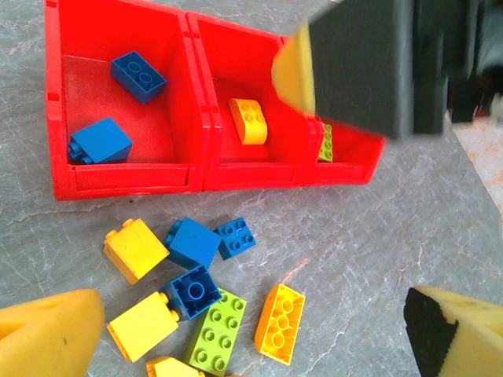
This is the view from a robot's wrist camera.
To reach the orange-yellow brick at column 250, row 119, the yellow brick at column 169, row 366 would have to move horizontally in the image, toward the right.
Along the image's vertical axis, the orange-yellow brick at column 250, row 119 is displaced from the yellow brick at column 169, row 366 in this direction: up.
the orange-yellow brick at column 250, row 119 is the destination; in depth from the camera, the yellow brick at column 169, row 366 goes farther
